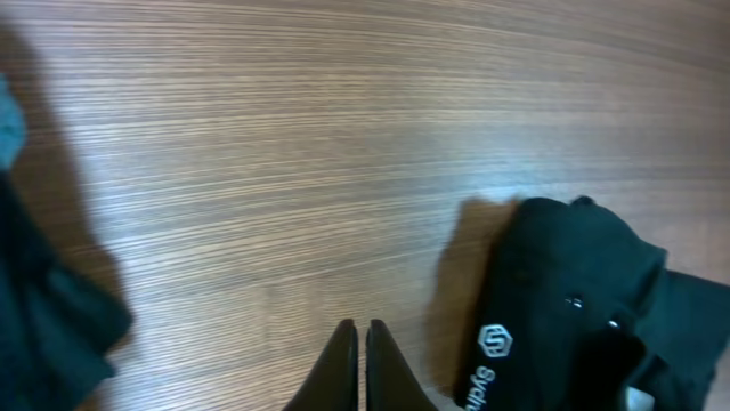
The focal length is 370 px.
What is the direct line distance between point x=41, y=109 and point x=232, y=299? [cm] 15.3
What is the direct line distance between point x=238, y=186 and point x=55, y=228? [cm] 10.2
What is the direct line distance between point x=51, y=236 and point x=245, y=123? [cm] 12.6
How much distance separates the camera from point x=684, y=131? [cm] 39.6
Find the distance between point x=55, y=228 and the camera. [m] 0.206
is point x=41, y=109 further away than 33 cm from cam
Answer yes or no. No.
